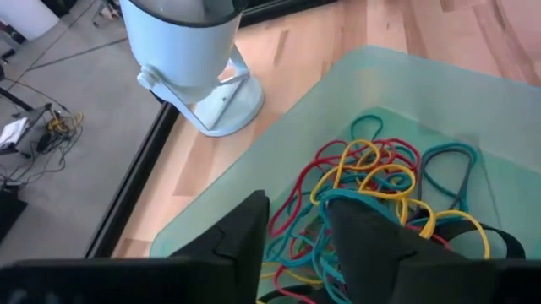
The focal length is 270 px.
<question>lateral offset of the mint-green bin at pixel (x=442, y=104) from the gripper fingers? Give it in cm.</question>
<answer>14.9 cm to the right.</answer>
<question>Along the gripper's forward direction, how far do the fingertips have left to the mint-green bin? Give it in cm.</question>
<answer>16.1 cm.</answer>
